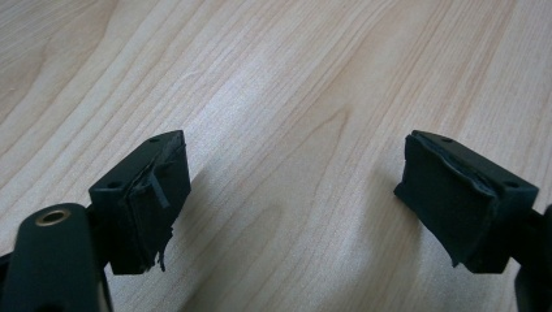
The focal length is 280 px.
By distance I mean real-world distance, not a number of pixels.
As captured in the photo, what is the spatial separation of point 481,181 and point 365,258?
4.2cm

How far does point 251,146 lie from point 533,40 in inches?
5.55

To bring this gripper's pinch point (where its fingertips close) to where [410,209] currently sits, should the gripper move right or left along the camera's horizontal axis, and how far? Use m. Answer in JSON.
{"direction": "right", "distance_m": 0.037}

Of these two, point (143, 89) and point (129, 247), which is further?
point (143, 89)

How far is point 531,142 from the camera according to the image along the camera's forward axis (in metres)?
0.110

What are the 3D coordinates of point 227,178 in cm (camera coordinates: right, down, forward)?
(-1.7, 0.9, 10.3)

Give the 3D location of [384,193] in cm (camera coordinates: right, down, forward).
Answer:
(4.0, 1.4, 10.1)

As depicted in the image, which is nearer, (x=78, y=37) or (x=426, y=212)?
(x=426, y=212)

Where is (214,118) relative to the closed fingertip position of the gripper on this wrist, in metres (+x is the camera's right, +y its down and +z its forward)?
(-0.035, -0.021, 0.001)

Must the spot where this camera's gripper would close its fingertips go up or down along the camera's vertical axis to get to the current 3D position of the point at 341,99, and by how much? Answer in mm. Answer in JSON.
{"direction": "up", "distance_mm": 30}

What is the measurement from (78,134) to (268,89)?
7.8cm

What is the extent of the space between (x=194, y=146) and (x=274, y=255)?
0.050 m

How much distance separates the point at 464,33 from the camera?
133mm

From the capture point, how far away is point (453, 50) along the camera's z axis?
129mm

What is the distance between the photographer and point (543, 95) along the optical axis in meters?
0.119

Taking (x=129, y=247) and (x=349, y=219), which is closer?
(x=129, y=247)

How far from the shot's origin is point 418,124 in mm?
113

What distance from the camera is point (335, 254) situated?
0.303 ft

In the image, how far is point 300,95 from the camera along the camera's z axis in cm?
11.8

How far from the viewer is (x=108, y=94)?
0.118 m

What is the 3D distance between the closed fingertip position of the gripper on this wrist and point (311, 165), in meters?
0.008

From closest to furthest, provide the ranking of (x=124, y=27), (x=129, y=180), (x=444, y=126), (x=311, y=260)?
(x=129, y=180)
(x=311, y=260)
(x=444, y=126)
(x=124, y=27)

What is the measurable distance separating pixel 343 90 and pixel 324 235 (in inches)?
2.41

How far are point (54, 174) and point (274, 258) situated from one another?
0.282 feet

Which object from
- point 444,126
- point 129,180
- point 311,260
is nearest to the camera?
point 129,180

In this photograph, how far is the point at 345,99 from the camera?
117mm

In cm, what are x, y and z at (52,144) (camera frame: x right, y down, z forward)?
(-8.6, -0.4, 10.8)
